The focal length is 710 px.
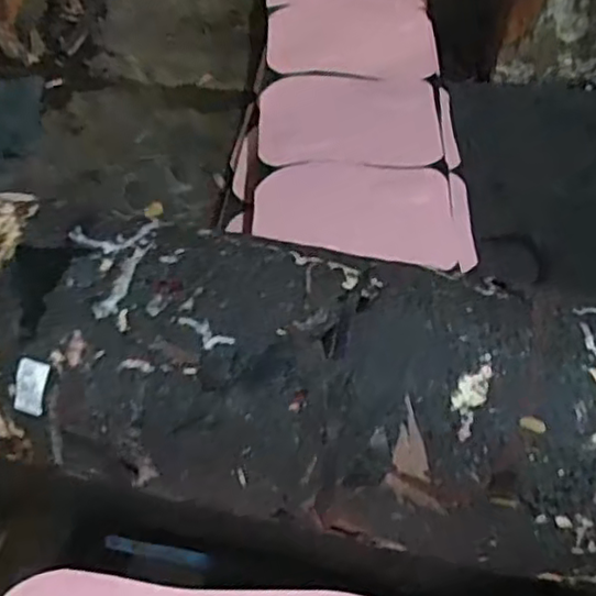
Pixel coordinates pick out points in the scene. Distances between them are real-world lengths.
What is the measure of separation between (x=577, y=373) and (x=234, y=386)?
13.5 cm

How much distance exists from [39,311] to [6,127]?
882 millimetres

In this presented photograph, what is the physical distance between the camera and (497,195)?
3.576 ft

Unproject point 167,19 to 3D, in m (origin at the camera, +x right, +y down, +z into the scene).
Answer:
(-0.224, -0.477, 1.233)

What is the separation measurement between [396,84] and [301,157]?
0.204 meters

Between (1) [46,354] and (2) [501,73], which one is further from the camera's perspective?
(2) [501,73]

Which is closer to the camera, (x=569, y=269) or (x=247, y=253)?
(x=247, y=253)

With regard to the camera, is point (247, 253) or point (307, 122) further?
point (307, 122)

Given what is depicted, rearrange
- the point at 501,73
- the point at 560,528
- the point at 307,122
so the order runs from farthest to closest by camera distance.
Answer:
the point at 501,73, the point at 307,122, the point at 560,528

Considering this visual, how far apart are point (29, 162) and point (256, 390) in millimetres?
862

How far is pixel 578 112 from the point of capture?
3.553ft

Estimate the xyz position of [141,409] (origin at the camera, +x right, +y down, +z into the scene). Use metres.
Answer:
(-0.065, 0.046, 0.290)

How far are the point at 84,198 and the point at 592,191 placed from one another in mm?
728

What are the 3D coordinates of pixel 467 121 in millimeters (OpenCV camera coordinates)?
(261, -271, 1116)

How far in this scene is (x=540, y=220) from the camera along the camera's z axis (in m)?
1.057

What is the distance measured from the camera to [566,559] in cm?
28.6

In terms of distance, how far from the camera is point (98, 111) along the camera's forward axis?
1.099m

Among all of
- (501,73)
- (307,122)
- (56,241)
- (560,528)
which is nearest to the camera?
(560,528)

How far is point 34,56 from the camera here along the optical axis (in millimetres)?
1129

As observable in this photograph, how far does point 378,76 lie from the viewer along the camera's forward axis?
3.455ft

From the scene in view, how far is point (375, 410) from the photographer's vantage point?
0.279 m

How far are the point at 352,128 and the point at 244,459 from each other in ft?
2.481

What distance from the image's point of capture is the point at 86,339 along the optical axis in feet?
0.955
